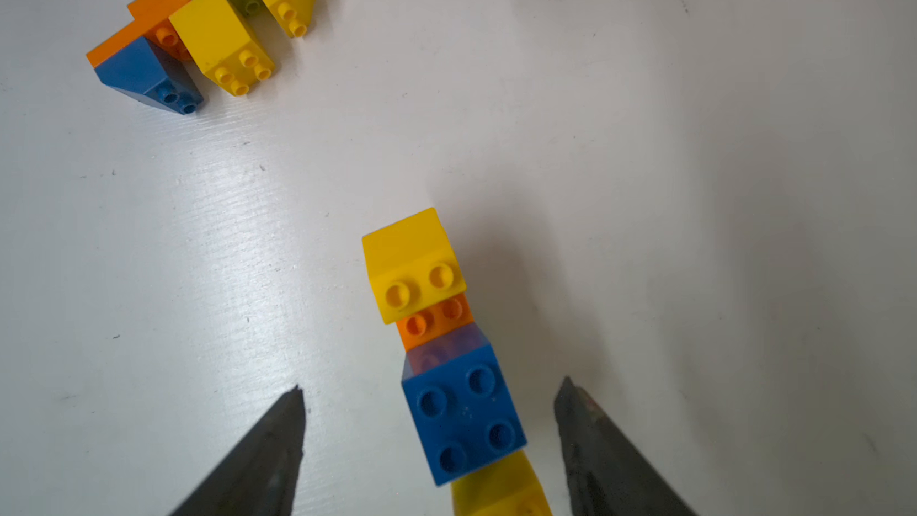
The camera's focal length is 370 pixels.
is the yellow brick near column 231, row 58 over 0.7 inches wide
yes

